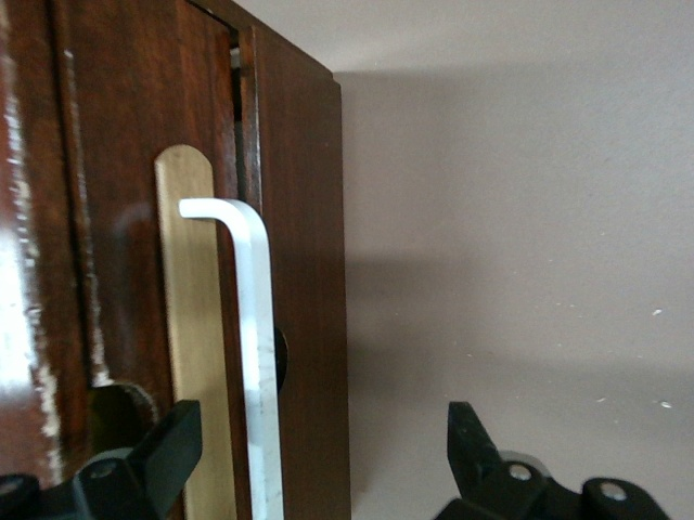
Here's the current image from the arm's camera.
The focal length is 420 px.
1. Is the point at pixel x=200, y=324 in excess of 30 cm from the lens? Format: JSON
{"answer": false}
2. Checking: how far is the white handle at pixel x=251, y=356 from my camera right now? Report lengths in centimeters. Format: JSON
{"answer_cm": 15.2}
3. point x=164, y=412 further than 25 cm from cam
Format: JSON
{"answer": false}
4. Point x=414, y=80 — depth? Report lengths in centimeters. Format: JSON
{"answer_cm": 27.3}
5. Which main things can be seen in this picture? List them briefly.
Wooden cabinet, white handle, pale wooden strip, black gripper fingers, wall
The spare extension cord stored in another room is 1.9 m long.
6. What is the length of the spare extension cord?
1.9 m
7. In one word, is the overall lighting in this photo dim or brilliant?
Dim
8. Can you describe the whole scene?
A dark, glossy wooden cabinet with worn edges stands on the left, with a curved white handle and a pale wooden strip in front of it. A plain, light-coloured wall with shadows and a few small marks fills the right side. Two black gripper fingers reach in from the bottom of the view.
